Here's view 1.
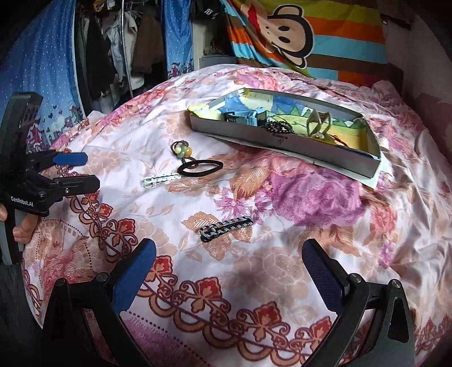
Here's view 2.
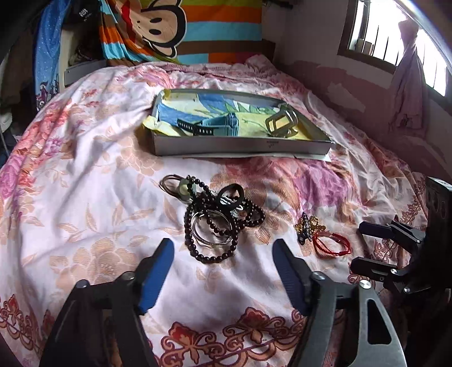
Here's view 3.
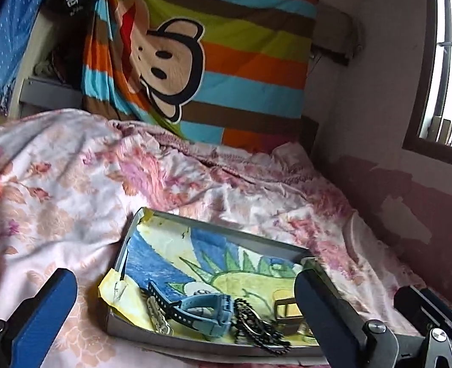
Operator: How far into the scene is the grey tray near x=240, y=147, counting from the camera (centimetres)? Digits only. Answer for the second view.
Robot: 25.6
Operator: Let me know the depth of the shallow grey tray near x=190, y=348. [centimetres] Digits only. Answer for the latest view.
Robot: 23.1
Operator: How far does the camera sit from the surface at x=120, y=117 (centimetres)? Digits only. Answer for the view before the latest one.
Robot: 23.7
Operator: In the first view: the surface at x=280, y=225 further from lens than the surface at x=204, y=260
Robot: Yes.
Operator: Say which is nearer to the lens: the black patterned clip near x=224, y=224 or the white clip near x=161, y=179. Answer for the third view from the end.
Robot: black patterned clip
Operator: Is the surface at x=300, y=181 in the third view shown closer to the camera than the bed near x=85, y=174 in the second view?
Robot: No.
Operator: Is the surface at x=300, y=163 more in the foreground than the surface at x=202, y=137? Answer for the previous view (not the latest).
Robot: No.
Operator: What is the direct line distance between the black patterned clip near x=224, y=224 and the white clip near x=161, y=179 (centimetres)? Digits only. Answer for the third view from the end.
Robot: 12.1
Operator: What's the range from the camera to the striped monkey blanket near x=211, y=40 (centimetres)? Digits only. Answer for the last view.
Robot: 145.5
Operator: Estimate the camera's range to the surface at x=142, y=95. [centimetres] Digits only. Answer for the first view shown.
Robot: 48.6
